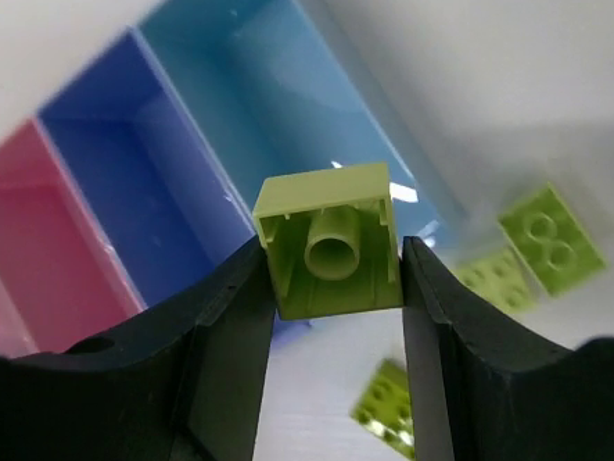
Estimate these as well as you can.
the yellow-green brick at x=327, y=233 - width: 0.031 m
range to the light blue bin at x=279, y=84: 0.314 m
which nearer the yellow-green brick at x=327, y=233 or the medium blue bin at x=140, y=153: the yellow-green brick
